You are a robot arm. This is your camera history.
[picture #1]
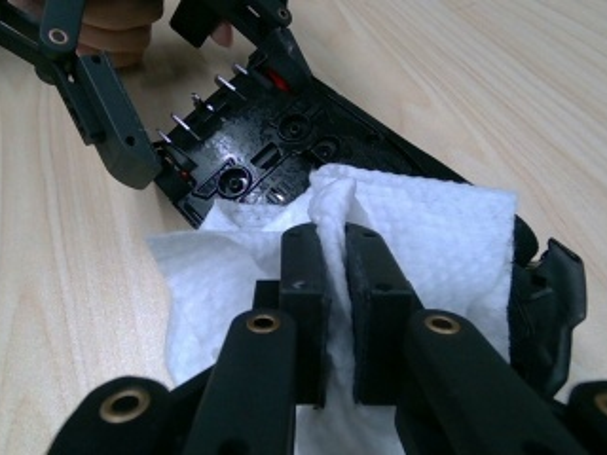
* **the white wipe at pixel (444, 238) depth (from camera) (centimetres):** 9.5
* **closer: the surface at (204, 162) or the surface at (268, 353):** surface at (268, 353)
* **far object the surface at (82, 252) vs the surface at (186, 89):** surface at (186, 89)
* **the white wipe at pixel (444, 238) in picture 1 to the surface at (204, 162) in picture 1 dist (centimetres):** 9.1
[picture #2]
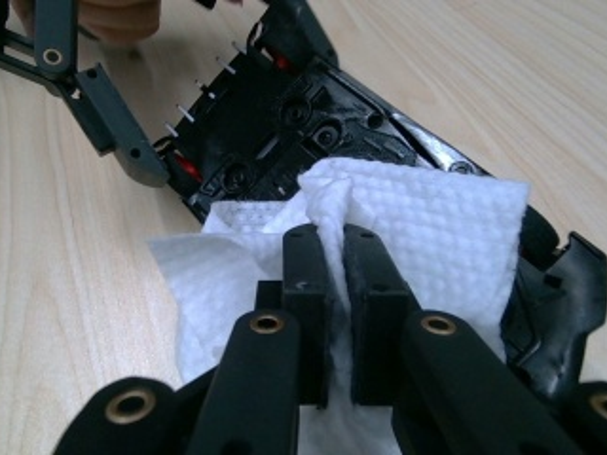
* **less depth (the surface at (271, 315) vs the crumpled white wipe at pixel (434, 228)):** surface at (271, 315)
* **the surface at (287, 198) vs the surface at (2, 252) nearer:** surface at (287, 198)
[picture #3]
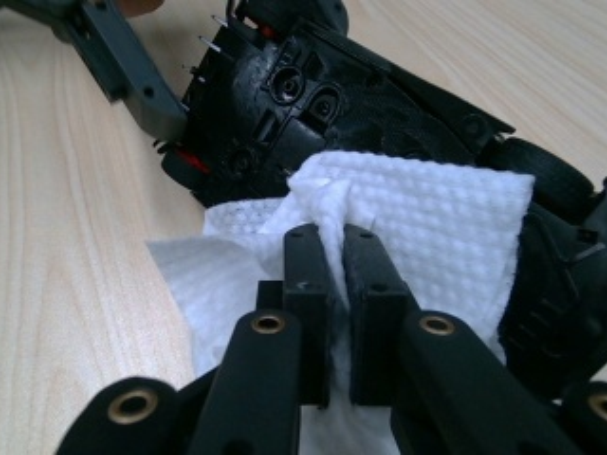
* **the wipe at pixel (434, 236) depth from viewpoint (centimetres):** 9.2
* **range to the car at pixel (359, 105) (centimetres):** 10.2
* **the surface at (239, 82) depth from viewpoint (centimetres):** 14.4
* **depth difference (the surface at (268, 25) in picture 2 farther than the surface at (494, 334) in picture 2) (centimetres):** 5.1
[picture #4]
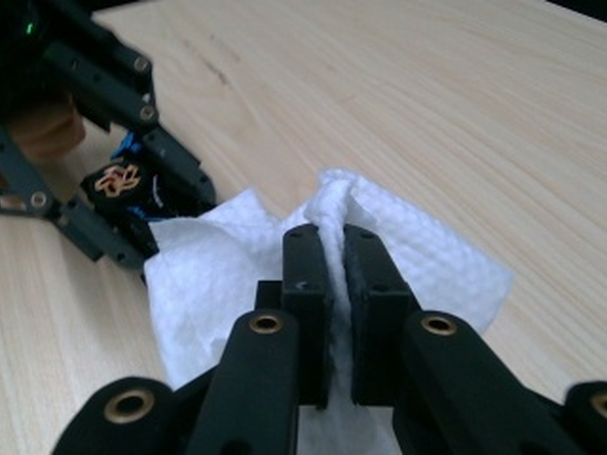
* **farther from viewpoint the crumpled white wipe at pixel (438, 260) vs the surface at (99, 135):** surface at (99, 135)
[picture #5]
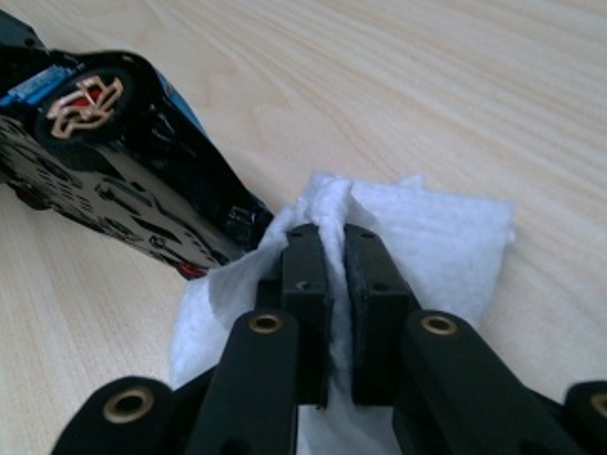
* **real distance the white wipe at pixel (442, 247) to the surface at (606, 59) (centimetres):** 10.7
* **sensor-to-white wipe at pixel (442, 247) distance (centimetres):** 9.7
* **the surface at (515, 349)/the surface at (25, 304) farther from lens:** surface at (25, 304)
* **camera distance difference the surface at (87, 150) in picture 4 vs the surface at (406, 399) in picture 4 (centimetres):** 19.4
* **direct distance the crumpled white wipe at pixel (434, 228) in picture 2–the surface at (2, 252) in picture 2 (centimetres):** 16.1
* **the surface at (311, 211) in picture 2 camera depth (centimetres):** 10.0
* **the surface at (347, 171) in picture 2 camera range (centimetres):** 10.7
